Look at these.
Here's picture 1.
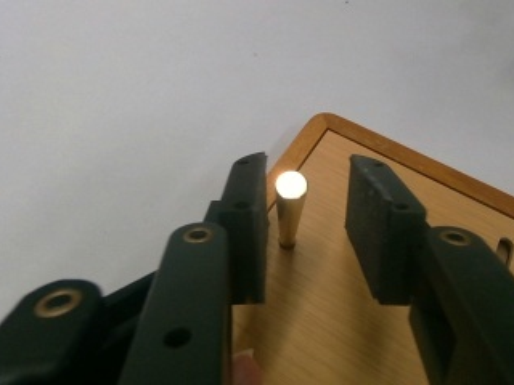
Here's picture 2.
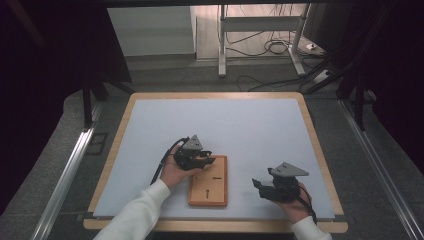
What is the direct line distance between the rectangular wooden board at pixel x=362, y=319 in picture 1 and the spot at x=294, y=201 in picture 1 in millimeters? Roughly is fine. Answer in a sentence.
The rectangular wooden board at pixel x=362, y=319 in picture 1 and the spot at x=294, y=201 in picture 1 sit about 50 mm from each other.
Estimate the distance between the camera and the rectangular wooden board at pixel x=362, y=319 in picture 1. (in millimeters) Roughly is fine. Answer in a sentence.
The rectangular wooden board at pixel x=362, y=319 in picture 1 sits 103 mm from the camera.
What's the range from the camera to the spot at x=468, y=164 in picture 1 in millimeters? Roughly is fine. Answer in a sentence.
The spot at x=468, y=164 in picture 1 appears at a camera distance of 158 mm.
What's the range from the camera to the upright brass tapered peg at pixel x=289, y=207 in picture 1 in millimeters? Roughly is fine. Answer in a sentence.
The range from the camera to the upright brass tapered peg at pixel x=289, y=207 in picture 1 is 82 mm.
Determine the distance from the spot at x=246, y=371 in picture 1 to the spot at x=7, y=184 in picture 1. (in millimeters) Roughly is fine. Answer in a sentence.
A string stretched from the spot at x=246, y=371 in picture 1 to the spot at x=7, y=184 in picture 1 would measure 131 mm.
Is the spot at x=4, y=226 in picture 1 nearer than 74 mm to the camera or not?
no
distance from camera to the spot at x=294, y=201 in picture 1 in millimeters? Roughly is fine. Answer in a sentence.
From where the picture was taken, the spot at x=294, y=201 in picture 1 is about 79 mm away.
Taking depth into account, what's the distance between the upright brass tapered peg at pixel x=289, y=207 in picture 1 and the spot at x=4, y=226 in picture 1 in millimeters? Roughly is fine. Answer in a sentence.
distance from the upright brass tapered peg at pixel x=289, y=207 in picture 1 to the spot at x=4, y=226 in picture 1 is roughly 127 mm
